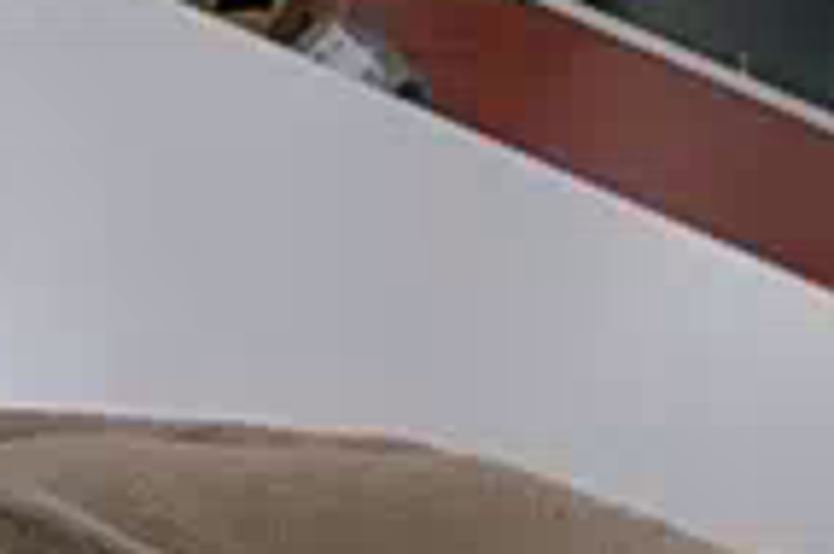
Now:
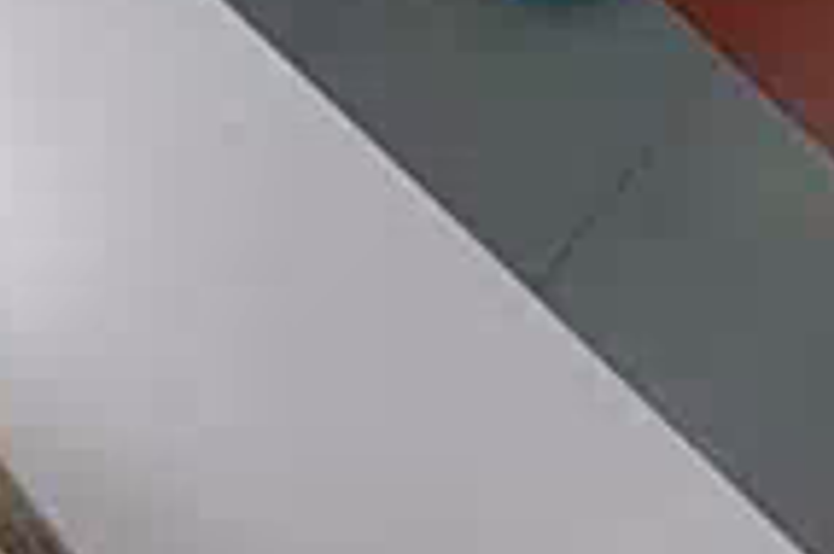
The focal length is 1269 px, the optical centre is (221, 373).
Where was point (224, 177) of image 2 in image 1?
[318, 118]
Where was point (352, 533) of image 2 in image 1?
[477, 260]
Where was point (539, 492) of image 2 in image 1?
[561, 232]
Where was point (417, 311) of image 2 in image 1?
[452, 163]
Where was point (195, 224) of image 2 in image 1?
[317, 140]
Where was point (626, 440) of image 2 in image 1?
[594, 205]
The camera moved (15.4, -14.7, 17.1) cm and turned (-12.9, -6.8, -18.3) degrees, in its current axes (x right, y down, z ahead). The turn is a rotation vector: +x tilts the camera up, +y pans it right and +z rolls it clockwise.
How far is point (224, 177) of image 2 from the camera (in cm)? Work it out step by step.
Match in image 1: (318, 118)
Lens distortion: small
Corrected for the turn = (318, 118) rotated by (12.9, 6.8, 18.3) degrees = (613, -129)
Parallax in x = 613 - 224 = 389 px
Pixels from centre = 613 - 221 = 392 px
Depth = (focal length * move right - pixels from centre * move ahead) / parallax = (1269 * 15.4 - 392 * 17.1) / 389 = (19542.6 - 6703.2) / 389 = 12839.4 / 389 = 33.0 cm
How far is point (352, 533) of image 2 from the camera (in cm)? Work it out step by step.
Match in image 1: (477, 260)
Lens distortion: small
Corrected for the turn = (477, 260) rotated by (12.9, 6.8, 18.3) degrees = (722, 77)
Parallax in y = 77 - 533 = -456 px
Pixels from centre = 77 - 373 = -296 px
Depth = (focal length * move down - pixels from centre * move ahead) / parallax = (1269 * (-14.7) - (-296) * 17.1) / (-456) = (-18654.3 - (-5061.6)) / (-456) = -13592.7 / (-456) = 29.8 cm
